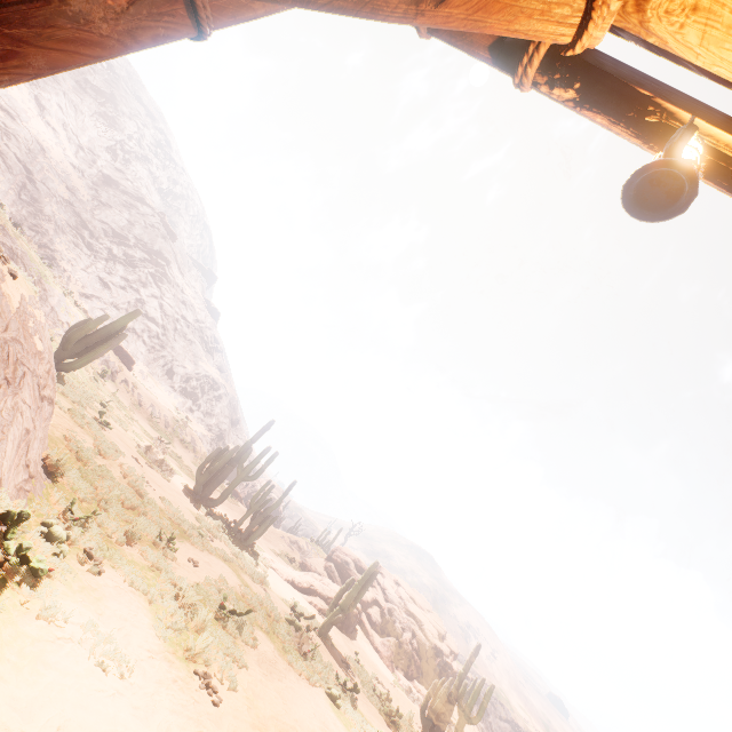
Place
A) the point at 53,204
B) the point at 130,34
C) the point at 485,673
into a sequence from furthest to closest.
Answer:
the point at 485,673, the point at 53,204, the point at 130,34

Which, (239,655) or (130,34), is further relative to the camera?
(239,655)

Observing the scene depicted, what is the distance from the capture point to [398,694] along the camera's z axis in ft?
57.8

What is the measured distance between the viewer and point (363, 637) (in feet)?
73.2

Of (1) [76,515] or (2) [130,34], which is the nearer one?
(2) [130,34]

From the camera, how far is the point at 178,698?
15.3ft

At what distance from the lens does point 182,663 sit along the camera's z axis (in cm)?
536

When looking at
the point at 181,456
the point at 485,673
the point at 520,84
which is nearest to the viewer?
the point at 520,84

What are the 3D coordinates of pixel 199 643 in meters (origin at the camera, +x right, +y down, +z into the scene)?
(-2.66, 4.43, 5.85)

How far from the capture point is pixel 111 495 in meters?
8.28

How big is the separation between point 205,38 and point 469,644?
285ft

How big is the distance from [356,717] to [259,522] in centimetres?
1020

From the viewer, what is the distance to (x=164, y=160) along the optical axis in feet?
236

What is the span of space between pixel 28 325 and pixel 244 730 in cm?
667

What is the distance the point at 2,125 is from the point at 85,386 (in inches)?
1379

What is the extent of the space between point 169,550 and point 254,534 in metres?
9.67

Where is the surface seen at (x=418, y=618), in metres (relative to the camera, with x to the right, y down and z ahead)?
(3.66, 17.72, 25.72)

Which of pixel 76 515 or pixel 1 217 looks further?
pixel 1 217

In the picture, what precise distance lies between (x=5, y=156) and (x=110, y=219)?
13665 millimetres

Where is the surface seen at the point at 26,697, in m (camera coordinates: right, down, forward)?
(-2.88, 2.81, 3.10)

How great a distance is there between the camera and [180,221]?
2847 inches

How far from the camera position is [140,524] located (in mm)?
8500

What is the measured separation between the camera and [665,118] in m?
1.62
